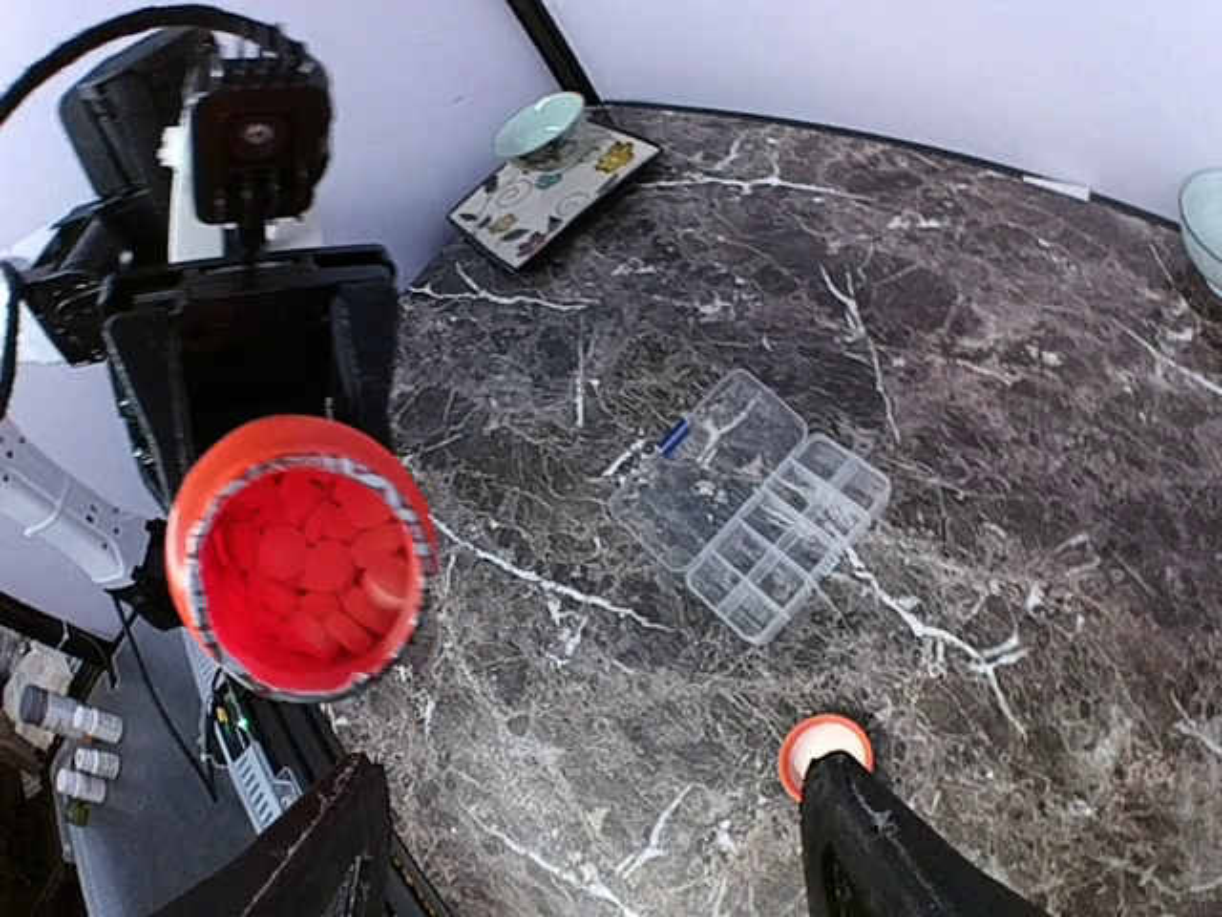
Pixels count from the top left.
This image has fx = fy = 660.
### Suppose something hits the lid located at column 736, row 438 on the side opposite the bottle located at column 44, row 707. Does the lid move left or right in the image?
Left.

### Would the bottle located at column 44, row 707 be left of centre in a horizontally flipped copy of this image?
No.

